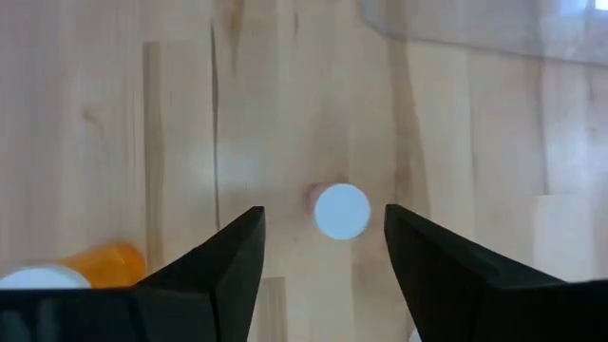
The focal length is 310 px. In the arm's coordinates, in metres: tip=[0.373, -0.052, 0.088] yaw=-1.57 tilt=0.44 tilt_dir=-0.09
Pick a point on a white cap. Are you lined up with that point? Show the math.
White cap: at (45, 275)
Where the gripper would land: (312, 207)
Gap right in the image ≈ -0.117 m
Gap up in the image ≈ -0.026 m
Image right, in the arm's axes = (cos(yaw), sin(yaw)) = (cos(-1.57), sin(-1.57)) = (0.001, -1.000)
Image up, in the arm's axes = (-sin(yaw), cos(yaw)) = (1.000, 0.001)
Move = gap right · image right + gap up · image up = -0.117 · (0.001, -1.000) + (-0.026) · (1.000, 0.001) = (-0.026, 0.117) m
Target = tip + move = (0.373, -0.052) + (-0.026, 0.117) = (0.347, 0.065) m
Distance to move = √((-0.026)² + 0.117²) = 0.120 m
Lined up (within 0.02 m)? 0.120 ≥ 0.02, so no
